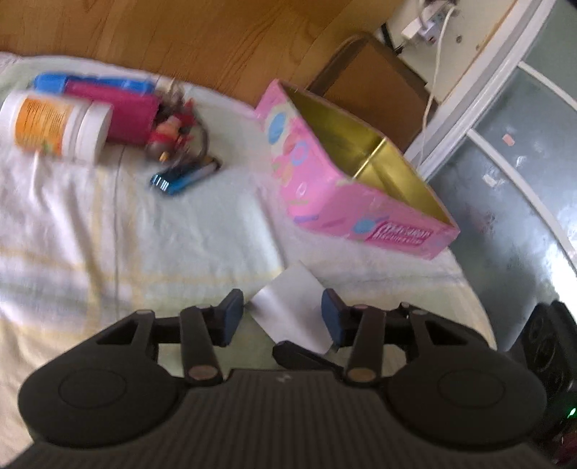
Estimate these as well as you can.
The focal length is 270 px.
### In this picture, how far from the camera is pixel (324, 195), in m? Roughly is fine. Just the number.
0.25

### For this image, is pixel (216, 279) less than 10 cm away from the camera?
no

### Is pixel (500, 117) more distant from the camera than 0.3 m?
yes

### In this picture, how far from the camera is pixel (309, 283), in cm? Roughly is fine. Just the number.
18

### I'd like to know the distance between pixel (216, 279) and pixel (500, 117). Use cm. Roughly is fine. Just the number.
75

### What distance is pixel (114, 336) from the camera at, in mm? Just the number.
73

